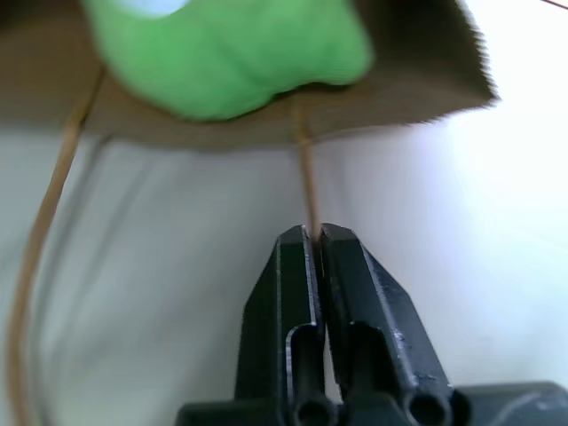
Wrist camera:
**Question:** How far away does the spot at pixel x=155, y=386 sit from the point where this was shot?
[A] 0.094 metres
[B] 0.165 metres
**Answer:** [A] 0.094 metres

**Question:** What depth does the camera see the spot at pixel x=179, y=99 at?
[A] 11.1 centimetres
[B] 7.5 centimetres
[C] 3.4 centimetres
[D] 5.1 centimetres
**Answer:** [A] 11.1 centimetres

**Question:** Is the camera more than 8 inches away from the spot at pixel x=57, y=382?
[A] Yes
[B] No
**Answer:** [B] No

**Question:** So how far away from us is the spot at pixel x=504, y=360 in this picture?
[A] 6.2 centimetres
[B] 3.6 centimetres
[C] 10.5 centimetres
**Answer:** [C] 10.5 centimetres

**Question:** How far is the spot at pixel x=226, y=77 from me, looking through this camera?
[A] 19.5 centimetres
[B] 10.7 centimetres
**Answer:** [B] 10.7 centimetres

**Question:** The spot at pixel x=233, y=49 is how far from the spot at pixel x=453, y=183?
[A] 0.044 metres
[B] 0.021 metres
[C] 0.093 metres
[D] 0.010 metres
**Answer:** [C] 0.093 metres

